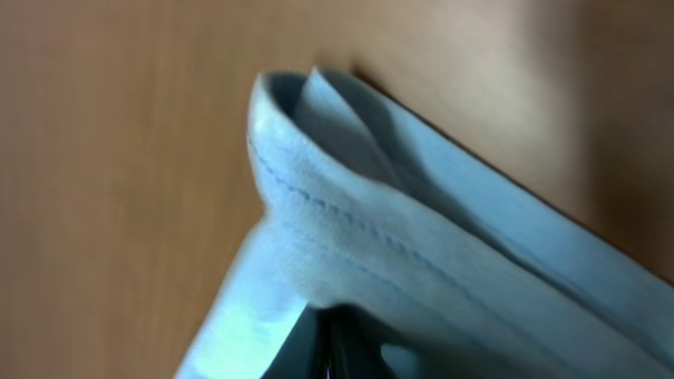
the spot at pixel (57,292) camera distance:
21.4 centimetres
camera proximity the spot at pixel (579,230) vs the spot at pixel (253,76):
the spot at pixel (579,230)
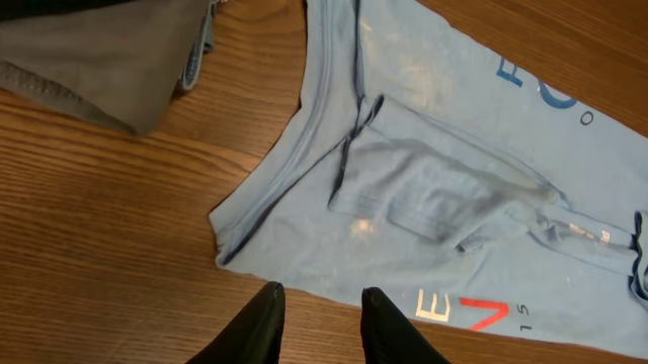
the spot at pixel (552,259) camera distance:
33.0 centimetres
camera proximity the spot at pixel (537,307) vs the spot at pixel (216,115):
the spot at pixel (216,115)
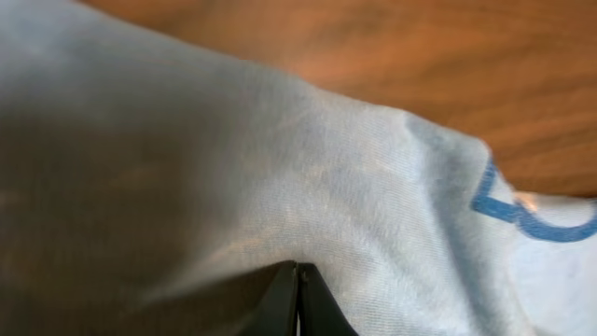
the spot at pixel (46,151) camera distance:
8.5 centimetres
camera proximity the spot at pixel (269,36) vs the spot at pixel (559,26):
the spot at pixel (269,36)
